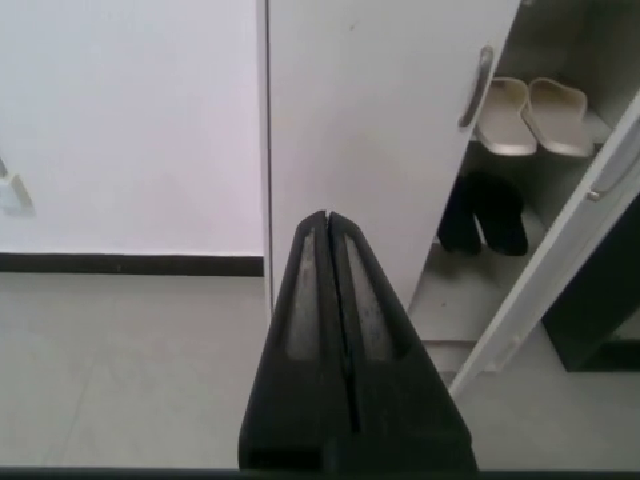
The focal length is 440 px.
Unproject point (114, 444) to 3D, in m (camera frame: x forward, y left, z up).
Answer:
(0.805, 0.394, -0.391)

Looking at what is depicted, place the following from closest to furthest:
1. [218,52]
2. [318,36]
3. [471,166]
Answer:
[318,36] → [218,52] → [471,166]

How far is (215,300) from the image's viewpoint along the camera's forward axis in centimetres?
103.1

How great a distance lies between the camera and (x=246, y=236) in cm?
99.8

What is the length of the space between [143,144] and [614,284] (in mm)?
909

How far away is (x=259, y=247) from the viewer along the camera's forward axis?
1.022 metres

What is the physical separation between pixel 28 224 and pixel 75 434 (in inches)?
18.30

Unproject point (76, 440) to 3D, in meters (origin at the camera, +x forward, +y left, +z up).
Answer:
(0.803, 0.467, -0.385)

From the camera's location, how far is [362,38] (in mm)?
425

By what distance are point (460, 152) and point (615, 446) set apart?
74.9cm

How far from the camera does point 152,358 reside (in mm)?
924

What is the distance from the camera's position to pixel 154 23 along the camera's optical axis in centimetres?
66.3

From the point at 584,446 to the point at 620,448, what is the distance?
70mm

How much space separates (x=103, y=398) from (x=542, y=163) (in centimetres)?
95.5

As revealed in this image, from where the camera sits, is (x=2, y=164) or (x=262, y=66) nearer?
(x=262, y=66)

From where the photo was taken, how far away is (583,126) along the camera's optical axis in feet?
1.993

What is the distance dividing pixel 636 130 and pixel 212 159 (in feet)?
2.178

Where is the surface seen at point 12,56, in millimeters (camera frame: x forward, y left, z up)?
(683, 502, 300)

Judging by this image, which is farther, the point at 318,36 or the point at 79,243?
the point at 79,243

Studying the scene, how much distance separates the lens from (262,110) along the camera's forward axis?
0.455m

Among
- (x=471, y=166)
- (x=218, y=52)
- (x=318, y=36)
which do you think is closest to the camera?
(x=318, y=36)

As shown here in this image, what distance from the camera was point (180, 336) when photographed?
0.963m
